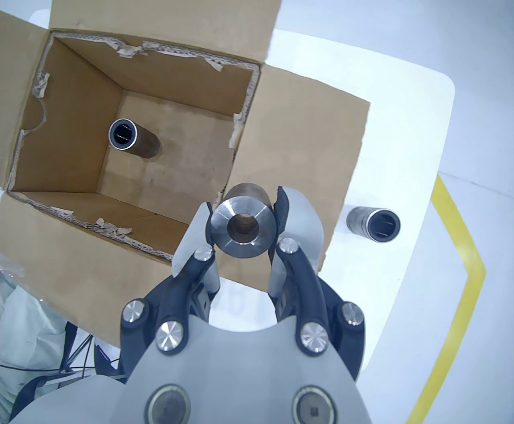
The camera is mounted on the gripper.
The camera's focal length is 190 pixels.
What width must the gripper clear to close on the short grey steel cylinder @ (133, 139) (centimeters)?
Approximately 4.7 cm

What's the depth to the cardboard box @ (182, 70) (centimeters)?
Approximately 24.1 cm

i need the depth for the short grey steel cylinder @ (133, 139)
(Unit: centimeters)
Approximately 30.0 cm

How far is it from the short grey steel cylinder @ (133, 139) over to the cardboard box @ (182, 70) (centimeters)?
Approximately 13.5 cm

